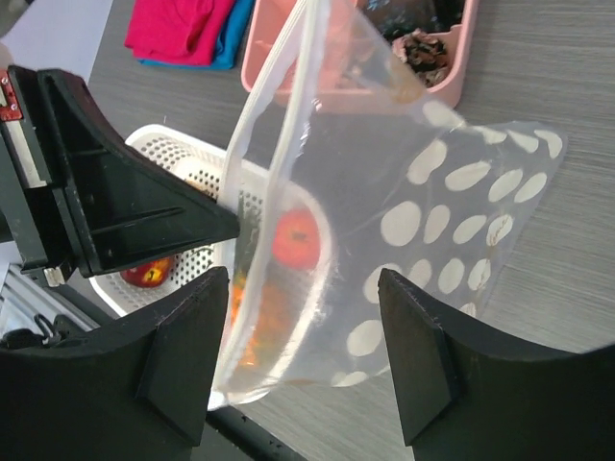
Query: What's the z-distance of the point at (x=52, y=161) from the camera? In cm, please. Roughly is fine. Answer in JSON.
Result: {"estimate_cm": 17}
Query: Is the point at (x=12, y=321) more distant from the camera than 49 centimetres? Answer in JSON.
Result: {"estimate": true}
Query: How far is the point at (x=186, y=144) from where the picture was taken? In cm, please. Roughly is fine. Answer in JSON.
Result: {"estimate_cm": 45}
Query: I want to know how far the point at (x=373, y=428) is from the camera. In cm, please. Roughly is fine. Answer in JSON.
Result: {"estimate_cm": 40}
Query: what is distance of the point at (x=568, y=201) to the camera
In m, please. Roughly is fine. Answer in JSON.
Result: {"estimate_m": 0.34}
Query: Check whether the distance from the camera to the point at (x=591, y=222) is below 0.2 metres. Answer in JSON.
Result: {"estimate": false}
